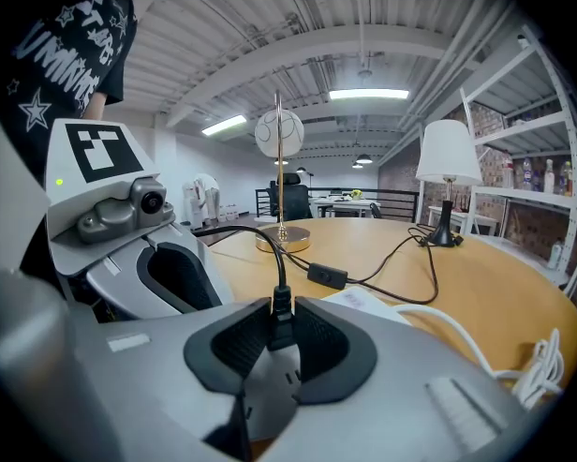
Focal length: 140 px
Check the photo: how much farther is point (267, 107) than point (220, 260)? 2.00 metres
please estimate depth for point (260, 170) 4.84 metres
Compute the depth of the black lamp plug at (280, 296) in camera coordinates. 0.10 metres
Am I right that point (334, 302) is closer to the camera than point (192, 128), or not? yes
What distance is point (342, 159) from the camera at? 4.33 metres
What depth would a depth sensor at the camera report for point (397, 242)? 0.33 metres
